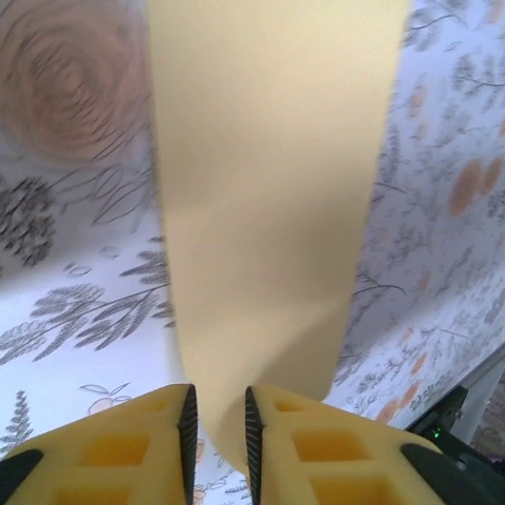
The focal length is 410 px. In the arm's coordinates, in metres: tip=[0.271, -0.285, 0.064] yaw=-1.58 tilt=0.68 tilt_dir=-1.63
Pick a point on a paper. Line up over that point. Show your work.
Paper: pixel (269, 189)
Going straight down, the gripper lands at: (119, 306)
Error right in the picture ≈ 0.061 m
Error up in the picture ≈ 0.025 m
Picture right, in the arm's axes = (cos(yaw), sin(yaw)) = (cos(-1.58), sin(-1.58)) = (-0.009, -1.000)
Picture up, in the arm's axes = (-sin(yaw), cos(yaw)) = (1.000, -0.009)
Move = error right × picture right + error up × picture up = 0.061 × (-0.009, -1.000) + 0.025 × (1.000, -0.009) = (0.024, -0.061) m
New position = tip + move = (0.271, -0.285) + (0.024, -0.061) = (0.295, -0.346) m
Distance to move = √(0.024² + (-0.061)²) = 0.066 m
Lined up before the move (within 0.02 m)? 0.066 ≥ 0.02, so no
